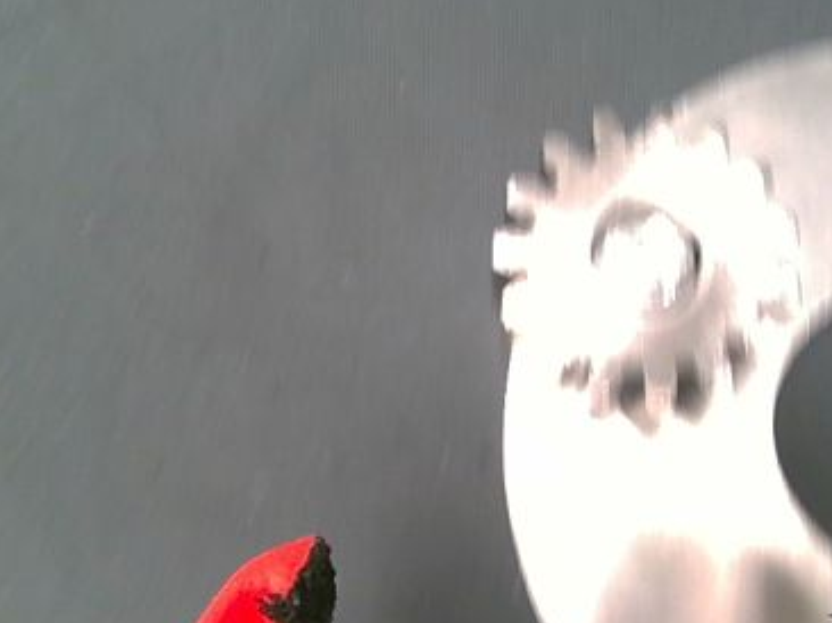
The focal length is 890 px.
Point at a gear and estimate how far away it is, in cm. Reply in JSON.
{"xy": [644, 258], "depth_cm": 12.1}
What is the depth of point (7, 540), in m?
0.14
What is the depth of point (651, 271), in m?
0.12
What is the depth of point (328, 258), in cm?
15.1
